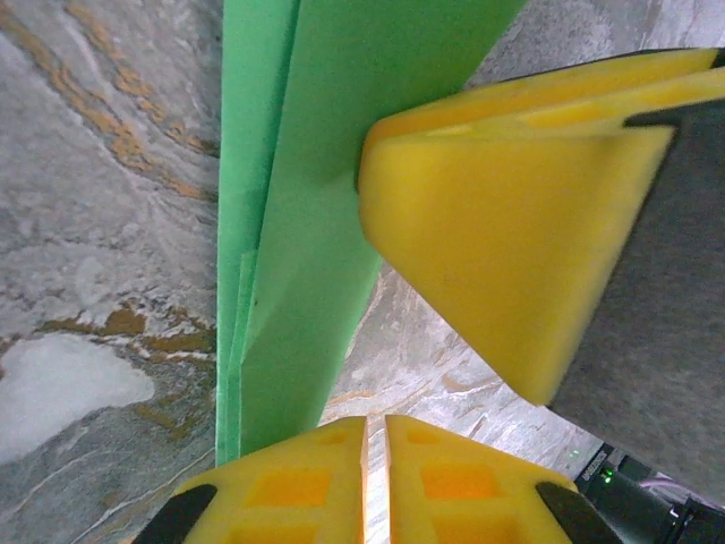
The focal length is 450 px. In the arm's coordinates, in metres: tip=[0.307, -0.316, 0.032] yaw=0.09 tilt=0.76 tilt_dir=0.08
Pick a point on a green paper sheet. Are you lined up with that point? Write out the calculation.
Green paper sheet: pixel (368, 61)
Where the gripper would land if it went straight down: (331, 405)
Gap right in the image ≈ 0.007 m
Gap up in the image ≈ 0.072 m
Image right, in the arm's axes = (cos(yaw), sin(yaw)) = (cos(0.09), sin(0.09)) = (0.996, 0.090)
Image up, in the arm's axes = (-sin(yaw), cos(yaw)) = (-0.090, 0.996)
Move = gap right × image right + gap up × image up = 0.007 × (0.996, 0.090) + 0.072 × (-0.090, 0.996) = (0.000, 0.072) m
Target = tip + move = (0.307, -0.316) + (0.000, 0.072) = (0.307, -0.244) m
Distance to move = √(0.000² + 0.072²) = 0.072 m
Lined up (within 0.02 m)? 0.072 ≥ 0.02, so no
